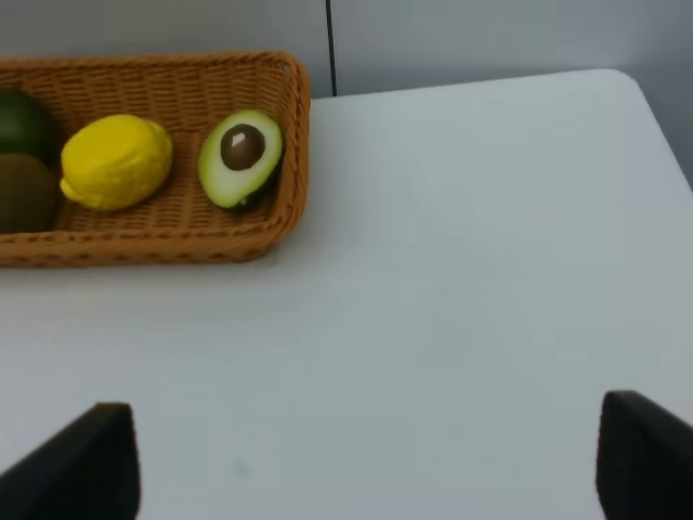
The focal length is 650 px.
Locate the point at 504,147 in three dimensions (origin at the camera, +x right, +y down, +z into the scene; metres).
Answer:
(0.132, -0.097, 0.544)

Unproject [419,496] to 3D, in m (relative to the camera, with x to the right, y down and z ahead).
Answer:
(0.045, 0.141, 0.398)

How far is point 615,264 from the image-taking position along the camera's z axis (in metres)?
0.481

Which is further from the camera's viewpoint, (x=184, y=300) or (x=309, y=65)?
(x=309, y=65)

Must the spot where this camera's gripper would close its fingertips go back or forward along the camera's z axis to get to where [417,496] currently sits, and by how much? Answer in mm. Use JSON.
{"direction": "forward", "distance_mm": 278}

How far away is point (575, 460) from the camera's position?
406mm

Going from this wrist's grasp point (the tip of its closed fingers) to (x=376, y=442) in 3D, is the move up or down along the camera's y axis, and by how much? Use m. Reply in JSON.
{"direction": "down", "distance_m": 0.083}

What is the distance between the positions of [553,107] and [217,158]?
293 millimetres

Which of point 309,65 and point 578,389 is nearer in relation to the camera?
point 578,389

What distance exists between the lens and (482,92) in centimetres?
57.8

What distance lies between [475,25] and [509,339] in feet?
0.908

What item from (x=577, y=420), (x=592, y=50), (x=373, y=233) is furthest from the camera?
(x=592, y=50)

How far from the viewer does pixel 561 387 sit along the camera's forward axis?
1.417 feet

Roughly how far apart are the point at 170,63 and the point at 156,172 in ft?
0.297

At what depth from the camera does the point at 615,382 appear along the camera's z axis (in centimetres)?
43.3

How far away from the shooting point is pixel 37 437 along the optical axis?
16.76 inches

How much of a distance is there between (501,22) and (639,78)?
0.156 m

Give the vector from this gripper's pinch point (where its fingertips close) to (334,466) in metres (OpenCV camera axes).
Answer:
(-0.011, 0.095, 0.290)

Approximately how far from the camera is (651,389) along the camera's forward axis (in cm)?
43.0

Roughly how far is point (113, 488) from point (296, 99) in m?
0.422

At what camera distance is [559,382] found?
434 millimetres

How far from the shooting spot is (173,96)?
0.538m

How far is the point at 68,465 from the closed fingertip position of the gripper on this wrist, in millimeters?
51

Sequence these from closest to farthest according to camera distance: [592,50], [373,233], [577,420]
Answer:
[577,420], [373,233], [592,50]

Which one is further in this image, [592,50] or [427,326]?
[592,50]

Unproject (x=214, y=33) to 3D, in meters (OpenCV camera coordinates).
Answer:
(-0.110, -0.195, 0.555)

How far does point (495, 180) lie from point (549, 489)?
24.0cm
